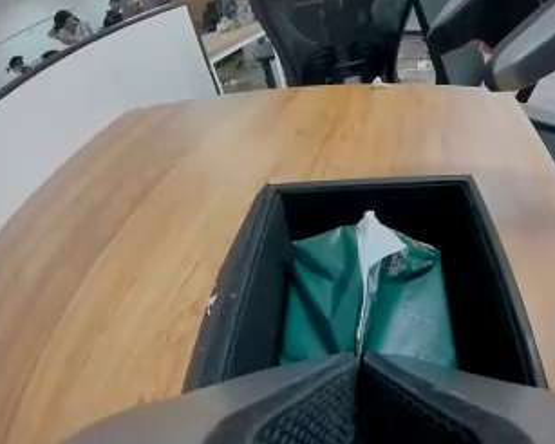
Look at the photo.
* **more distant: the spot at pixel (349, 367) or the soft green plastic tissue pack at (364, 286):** The soft green plastic tissue pack at (364, 286).
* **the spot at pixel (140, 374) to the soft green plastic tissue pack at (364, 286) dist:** 20.6cm.
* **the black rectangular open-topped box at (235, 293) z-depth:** 12.2cm.
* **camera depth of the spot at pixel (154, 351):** 22.4cm.
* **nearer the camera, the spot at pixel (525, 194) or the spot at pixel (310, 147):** The spot at pixel (525, 194).
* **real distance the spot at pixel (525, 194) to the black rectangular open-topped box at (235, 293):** 28.8cm.
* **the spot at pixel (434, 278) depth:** 12.5cm.
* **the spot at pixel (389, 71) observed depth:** 88.6cm.
